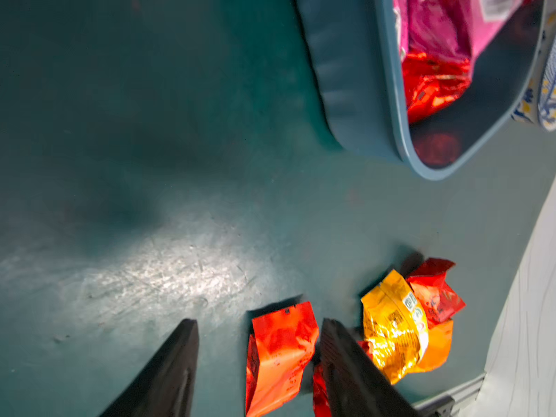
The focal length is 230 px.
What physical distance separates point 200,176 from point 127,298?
7.5 cm

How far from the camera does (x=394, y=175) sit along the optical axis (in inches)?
9.07

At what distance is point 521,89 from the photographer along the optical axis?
17.8 cm

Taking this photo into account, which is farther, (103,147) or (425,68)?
(425,68)

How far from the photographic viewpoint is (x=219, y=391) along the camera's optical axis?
0.579 ft

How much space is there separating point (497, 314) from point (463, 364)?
0.457 ft

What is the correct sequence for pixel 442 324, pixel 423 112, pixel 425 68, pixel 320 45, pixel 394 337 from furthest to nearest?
pixel 442 324 > pixel 394 337 > pixel 423 112 > pixel 425 68 > pixel 320 45

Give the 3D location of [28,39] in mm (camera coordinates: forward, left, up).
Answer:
(82, 97, 62)

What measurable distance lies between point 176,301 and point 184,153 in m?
0.084

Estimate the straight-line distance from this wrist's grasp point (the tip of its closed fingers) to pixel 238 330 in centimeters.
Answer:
8.8

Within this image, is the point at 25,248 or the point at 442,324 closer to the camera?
the point at 25,248

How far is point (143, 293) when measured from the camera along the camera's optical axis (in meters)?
0.128

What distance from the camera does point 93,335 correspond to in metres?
0.119

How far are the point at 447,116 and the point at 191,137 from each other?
194 mm

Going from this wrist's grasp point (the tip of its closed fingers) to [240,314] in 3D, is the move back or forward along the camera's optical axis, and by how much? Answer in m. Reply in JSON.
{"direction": "forward", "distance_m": 0.074}

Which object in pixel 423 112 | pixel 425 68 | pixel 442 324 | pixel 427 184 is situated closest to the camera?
pixel 425 68

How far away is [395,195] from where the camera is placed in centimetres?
23.9

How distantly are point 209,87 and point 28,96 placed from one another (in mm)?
75

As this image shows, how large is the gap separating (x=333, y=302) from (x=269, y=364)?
0.086 metres

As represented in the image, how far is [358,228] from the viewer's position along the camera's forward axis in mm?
219

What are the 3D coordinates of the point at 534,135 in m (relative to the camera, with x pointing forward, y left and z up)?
(0.410, -0.418, 0.112)

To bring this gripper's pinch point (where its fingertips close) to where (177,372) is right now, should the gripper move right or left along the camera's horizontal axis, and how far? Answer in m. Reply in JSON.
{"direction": "left", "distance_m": 0.024}

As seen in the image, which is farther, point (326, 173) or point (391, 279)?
point (391, 279)

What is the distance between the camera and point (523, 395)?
0.568 m

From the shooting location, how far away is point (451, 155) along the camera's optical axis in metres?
0.156

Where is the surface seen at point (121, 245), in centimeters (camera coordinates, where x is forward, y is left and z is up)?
(11.7, 8.2, -1.8)

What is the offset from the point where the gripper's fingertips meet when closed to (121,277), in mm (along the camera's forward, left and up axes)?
(24, 77, 14)
